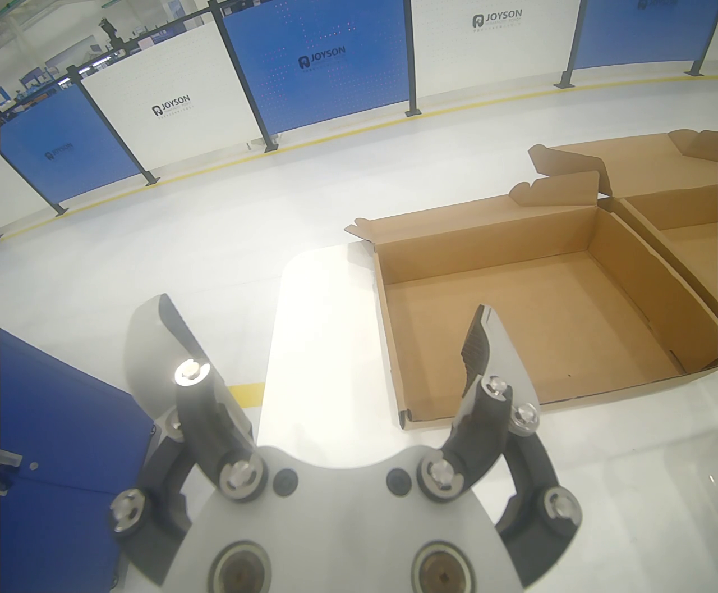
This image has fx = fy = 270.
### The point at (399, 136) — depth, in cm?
242.4 centimetres

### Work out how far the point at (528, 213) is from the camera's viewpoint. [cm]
35.9 centimetres

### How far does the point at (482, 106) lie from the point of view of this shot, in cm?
250.8 centimetres

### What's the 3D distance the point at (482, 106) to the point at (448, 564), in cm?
335.6 centimetres

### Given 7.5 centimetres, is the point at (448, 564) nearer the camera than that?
yes

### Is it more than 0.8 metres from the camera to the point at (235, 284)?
yes

